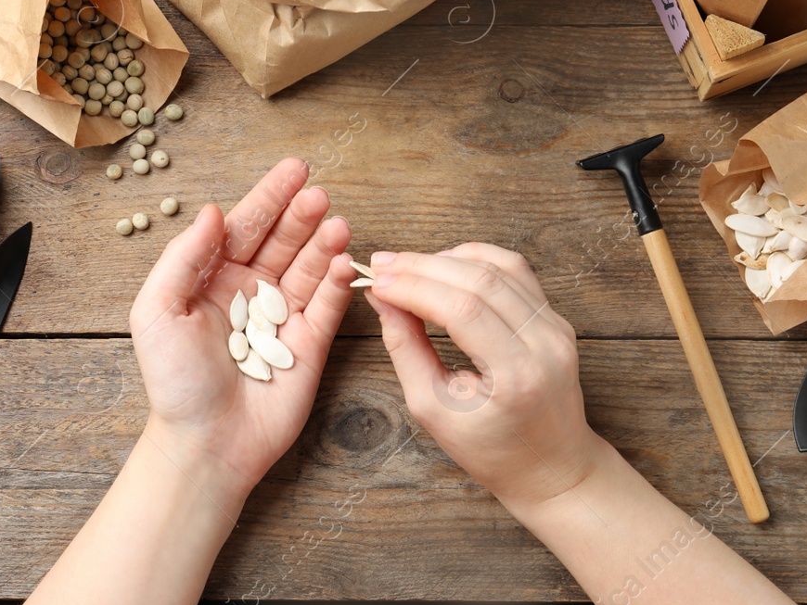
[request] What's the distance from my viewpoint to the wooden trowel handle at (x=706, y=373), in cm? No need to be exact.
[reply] 56 cm
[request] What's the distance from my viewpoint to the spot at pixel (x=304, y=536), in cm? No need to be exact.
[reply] 56 cm
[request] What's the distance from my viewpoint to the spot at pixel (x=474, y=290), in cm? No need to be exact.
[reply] 49 cm
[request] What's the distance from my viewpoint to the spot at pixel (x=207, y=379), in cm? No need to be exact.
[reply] 52 cm
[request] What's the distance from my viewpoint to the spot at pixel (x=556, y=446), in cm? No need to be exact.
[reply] 51 cm
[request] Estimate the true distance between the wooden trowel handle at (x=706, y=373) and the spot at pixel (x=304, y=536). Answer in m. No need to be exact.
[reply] 0.23 m
